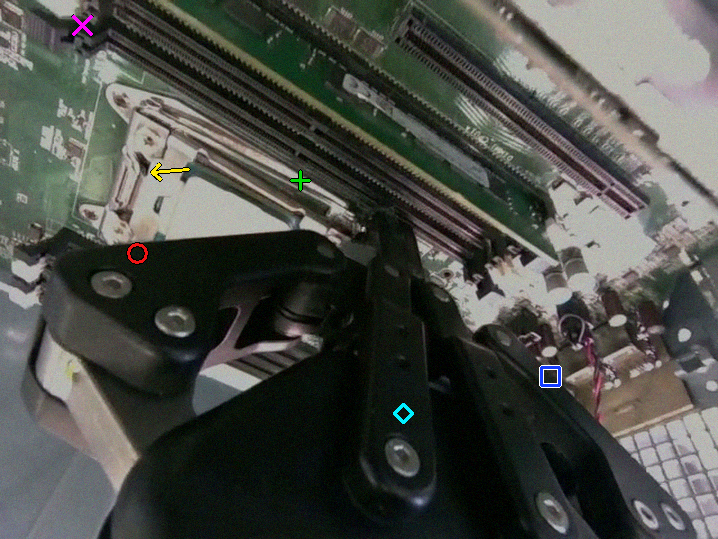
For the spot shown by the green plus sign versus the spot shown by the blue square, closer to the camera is the spot shown by the blue square.
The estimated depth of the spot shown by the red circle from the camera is 8.4 centimetres.
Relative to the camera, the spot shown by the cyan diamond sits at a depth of 7.2 centimetres.
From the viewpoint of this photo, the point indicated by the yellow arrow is 14.8 centimetres away.
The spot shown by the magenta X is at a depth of 11.2 centimetres.
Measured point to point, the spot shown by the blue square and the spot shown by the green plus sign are 9.6 centimetres apart.
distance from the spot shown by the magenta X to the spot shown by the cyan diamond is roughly 12.2 centimetres
